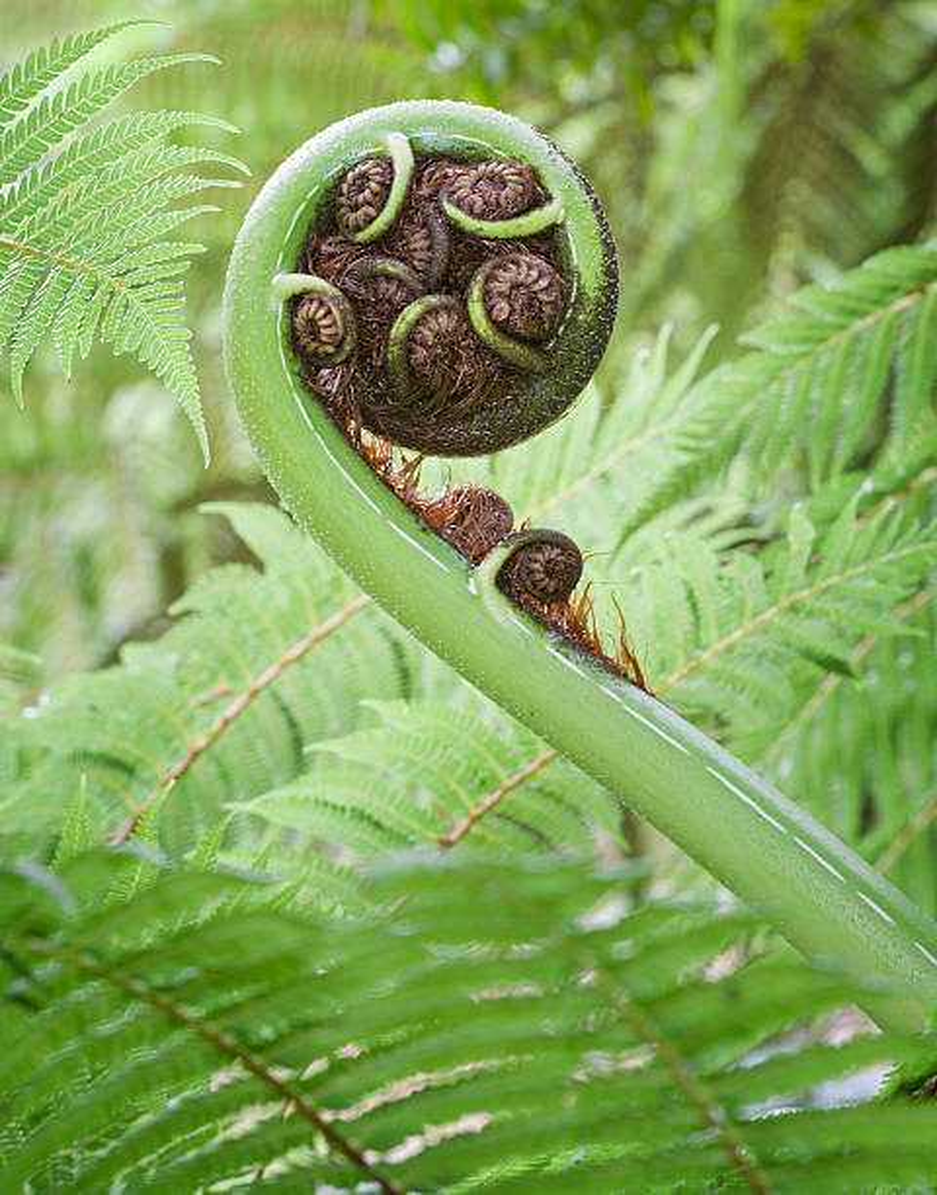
For a two-finger grasp, how wide is the spiral fern head?
A) 8 cm B) 17 cm C) 35 cm
A
How far is the green stem at pixel (395, 192) from the thin brown stem at pixel (772, 616)?
A) 21 cm B) 32 cm
A
Which is further into the scene, the thin brown stem at pixel (772, 616) or the green stem at pixel (395, 192)?
A) the green stem B) the thin brown stem
B
I'd like to know the distance between the curved stem at pixel (508, 225) and the spiral fern head at pixel (436, 274). Roughly is fine.
2 cm
